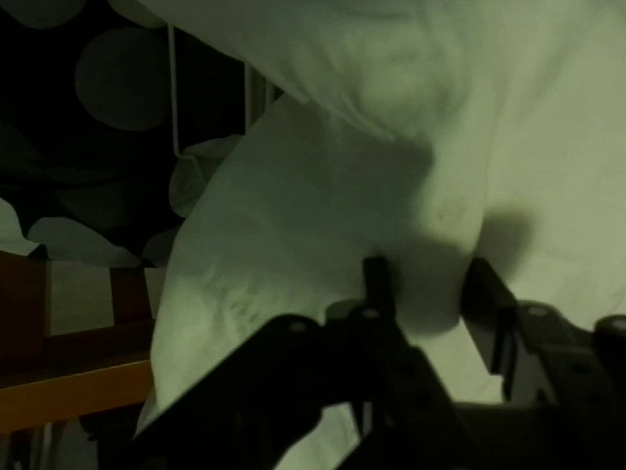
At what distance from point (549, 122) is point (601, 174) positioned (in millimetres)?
32

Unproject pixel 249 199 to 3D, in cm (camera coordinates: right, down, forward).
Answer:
(-2.6, -1.4, 20.3)

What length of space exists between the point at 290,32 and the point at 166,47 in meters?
0.350

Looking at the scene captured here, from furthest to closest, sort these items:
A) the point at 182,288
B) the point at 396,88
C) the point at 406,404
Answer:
1. the point at 182,288
2. the point at 396,88
3. the point at 406,404

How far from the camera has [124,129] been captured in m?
0.480

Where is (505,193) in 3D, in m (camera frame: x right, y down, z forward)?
(0.063, -0.014, 0.161)

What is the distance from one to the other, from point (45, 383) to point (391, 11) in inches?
17.61

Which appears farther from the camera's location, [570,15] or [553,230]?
[553,230]

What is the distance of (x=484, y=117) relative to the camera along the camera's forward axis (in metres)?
0.140

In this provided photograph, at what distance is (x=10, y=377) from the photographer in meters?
0.446

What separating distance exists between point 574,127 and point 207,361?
18.3cm

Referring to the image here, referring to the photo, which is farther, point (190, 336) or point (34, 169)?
point (34, 169)

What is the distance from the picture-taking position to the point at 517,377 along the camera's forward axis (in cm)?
12.1

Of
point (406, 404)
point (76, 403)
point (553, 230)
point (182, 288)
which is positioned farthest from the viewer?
point (76, 403)

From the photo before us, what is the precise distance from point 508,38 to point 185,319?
0.176 meters

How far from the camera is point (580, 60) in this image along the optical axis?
0.146 metres

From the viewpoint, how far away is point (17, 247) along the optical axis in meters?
0.558

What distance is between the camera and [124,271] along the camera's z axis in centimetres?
59.6

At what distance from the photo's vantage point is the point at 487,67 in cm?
13.7

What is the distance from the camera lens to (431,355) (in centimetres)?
17.5

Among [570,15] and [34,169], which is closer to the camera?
[570,15]

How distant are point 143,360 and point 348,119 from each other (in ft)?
1.284

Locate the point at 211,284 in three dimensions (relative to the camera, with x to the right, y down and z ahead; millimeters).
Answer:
(-45, 22, 223)
